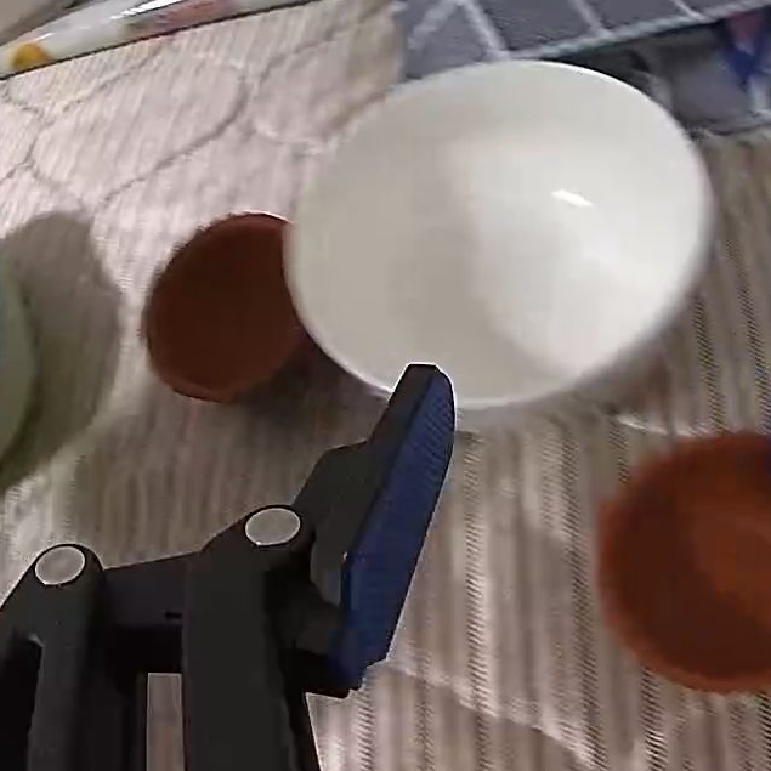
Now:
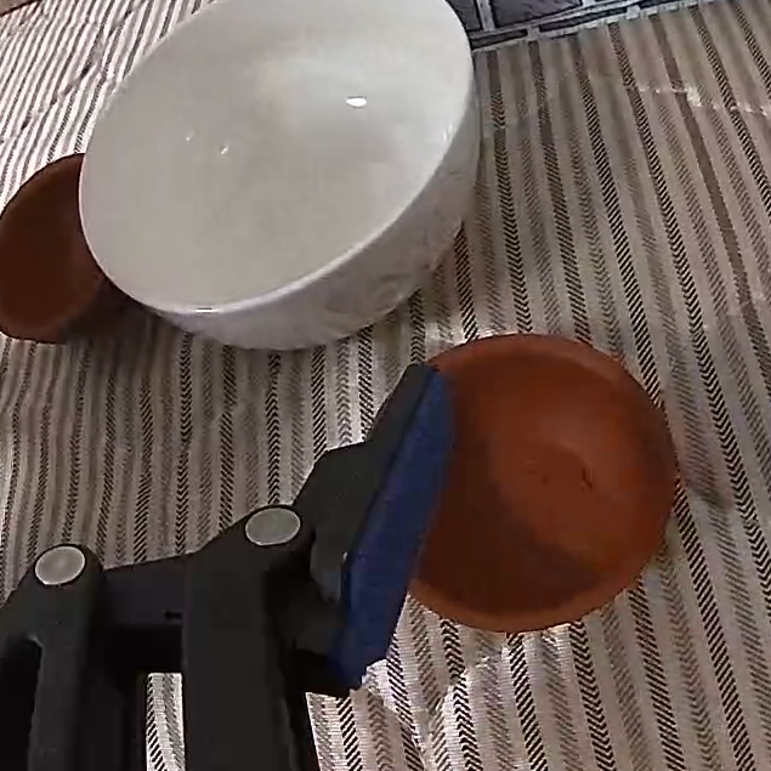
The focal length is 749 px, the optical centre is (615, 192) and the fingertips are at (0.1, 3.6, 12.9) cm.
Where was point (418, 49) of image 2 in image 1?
[638, 156]
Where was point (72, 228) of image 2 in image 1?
[265, 293]
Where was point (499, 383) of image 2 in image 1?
[698, 474]
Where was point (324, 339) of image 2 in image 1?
[521, 424]
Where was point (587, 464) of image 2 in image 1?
out of view
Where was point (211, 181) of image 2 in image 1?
[428, 263]
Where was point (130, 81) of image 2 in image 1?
[325, 147]
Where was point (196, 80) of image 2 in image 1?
[416, 161]
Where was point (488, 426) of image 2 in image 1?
[690, 513]
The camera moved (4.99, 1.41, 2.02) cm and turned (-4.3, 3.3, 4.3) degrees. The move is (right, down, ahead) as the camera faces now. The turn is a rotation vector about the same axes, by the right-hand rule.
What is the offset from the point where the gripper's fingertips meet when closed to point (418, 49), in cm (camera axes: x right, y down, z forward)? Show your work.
Match in image 1: (638, 156)
Lens distortion: small
With the camera's turn undone = (638, 156) rotated by (4.3, -3.3, -4.3) degrees = (590, 99)
Shift in x = 590 - 418 = 172 px
Pixels from centre = 590 - 615 = -25 px
Depth = (focal length * move right - pixels from centre * move ahead) / shift = (749 * 4.99 - (-25) * 2.02) / 172 = (3737.51 - (-50.5)) / 172 = 3788.01 / 172 = 22.0 cm
Right of the camera ~ -6.0 cm
Down from the camera ~ -4.4 cm
From the fingertips = (right, down, depth) - fingertips = (-6.0, -4.4, 22.0) - (0.1, 3.6, 12.9) = (-6.1, -8.0, 9.1) cm
Would closing now pinch that exact spot? no
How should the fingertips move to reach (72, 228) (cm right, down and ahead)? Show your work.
Match in image 1: (265, 293)
Lens distortion: too large to triangulate
Depth by eye ~ 21.6 cm
Right of the camera ~ -19.4 cm
Down from the camera ~ 1.3 cm
From the fingertips = (right, down, depth) - fingertips = (-19.4, 1.3, 21.6) - (0.1, 3.6, 12.9) = (-19.5, -2.3, 8.7) cm
Would closing now pinch that exact spot? no
